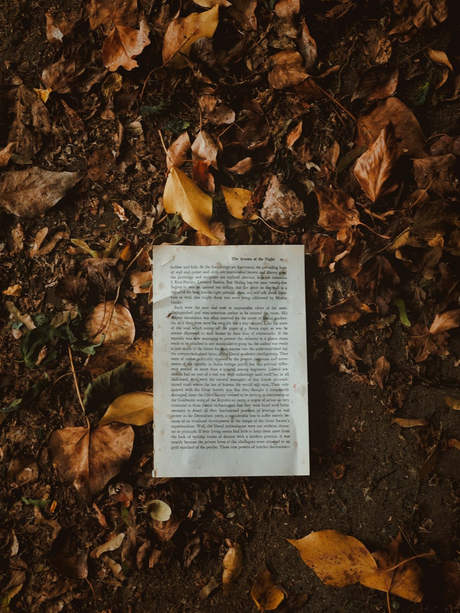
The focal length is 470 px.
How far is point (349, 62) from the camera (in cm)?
37.3
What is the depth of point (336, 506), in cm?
36.5
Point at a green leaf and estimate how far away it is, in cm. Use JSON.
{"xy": [107, 387], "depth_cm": 36.0}
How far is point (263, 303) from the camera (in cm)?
37.1
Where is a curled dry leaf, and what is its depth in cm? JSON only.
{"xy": [91, 455], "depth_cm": 36.0}
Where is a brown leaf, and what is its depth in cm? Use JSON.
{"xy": [336, 557], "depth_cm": 35.7}
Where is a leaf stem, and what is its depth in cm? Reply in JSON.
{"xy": [75, 378], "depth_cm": 36.6}
